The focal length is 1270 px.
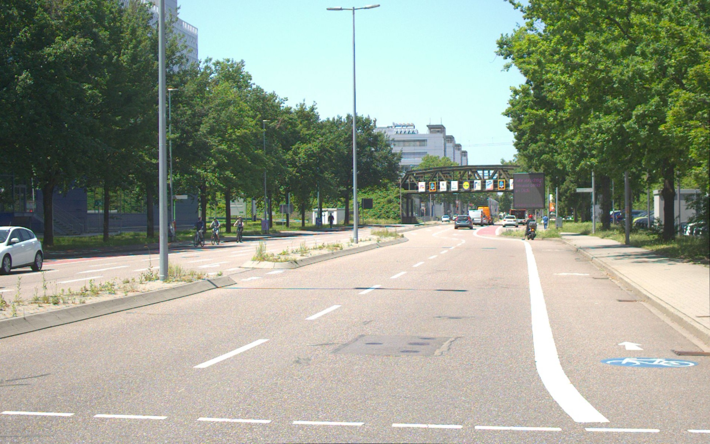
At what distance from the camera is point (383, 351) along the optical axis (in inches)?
568

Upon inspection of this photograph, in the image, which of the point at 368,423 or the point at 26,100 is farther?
the point at 26,100

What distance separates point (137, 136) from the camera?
7219cm

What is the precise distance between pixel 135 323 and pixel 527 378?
7.13m

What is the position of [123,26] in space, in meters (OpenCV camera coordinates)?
(-12.96, -10.71, 71.66)

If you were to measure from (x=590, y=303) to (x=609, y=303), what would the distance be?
35cm

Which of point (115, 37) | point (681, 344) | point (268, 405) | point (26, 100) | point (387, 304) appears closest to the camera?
point (268, 405)

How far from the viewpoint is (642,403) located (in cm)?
1044

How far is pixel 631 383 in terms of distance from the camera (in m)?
11.7

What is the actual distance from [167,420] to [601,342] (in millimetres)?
8039

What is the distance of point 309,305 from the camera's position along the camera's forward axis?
69.7 feet

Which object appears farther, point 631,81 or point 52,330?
point 631,81

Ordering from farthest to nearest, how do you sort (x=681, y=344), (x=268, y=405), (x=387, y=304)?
1. (x=387, y=304)
2. (x=681, y=344)
3. (x=268, y=405)

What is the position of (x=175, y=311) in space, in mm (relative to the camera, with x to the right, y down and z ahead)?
(-2773, 1455, 19789)

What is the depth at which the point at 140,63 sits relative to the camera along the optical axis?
69723mm

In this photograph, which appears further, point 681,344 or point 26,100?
point 26,100

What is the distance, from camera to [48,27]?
206ft

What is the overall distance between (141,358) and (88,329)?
352 cm

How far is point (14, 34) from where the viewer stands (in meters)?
62.9

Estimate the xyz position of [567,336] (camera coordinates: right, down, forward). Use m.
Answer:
(2.82, 1.54, 16.60)

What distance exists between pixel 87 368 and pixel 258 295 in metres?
11.5

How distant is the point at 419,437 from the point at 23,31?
58.4 meters

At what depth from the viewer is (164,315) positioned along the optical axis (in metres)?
18.9
